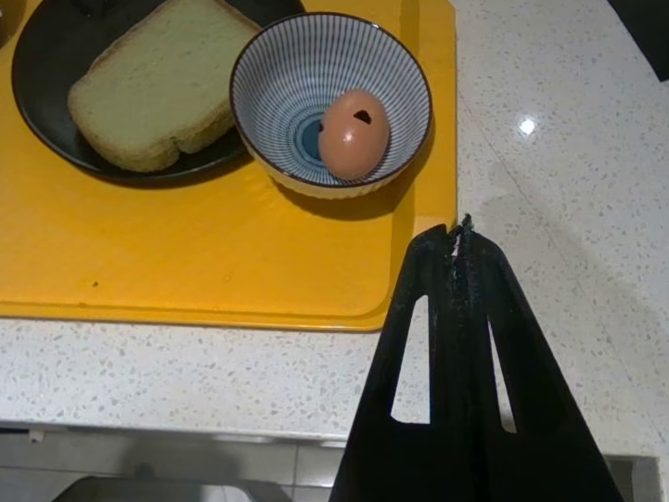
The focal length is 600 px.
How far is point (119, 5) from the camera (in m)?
0.433
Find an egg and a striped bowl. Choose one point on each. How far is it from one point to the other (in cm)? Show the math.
Egg: pixel (356, 131), depth: about 33.8 cm
Striped bowl: pixel (319, 55), depth: about 36.4 cm
Gap in the image plane: about 5.8 cm
Depth gap = 36.4 - 33.8 = 2.6 cm
Distance = sqrt(gap in the image plane^2 + depth gap^2) = sqrt(5.8^2 + 2.6^2) = 6.4 cm
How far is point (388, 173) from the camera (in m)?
0.335
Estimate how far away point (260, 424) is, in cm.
34.8
